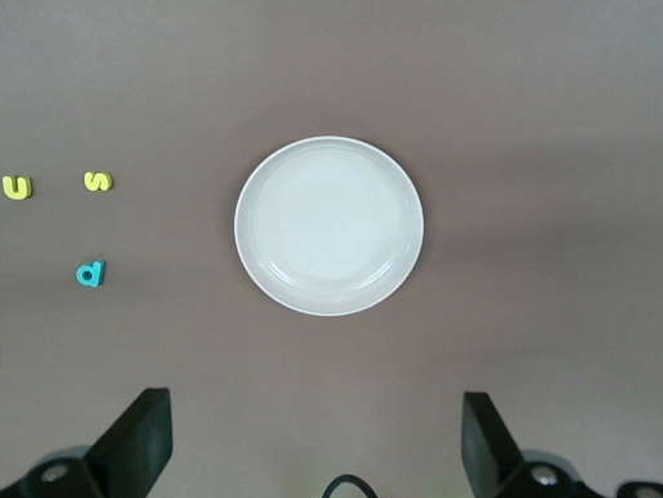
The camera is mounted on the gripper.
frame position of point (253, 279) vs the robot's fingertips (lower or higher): higher
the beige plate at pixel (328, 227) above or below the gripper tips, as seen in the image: above
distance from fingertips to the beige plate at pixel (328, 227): 38 cm
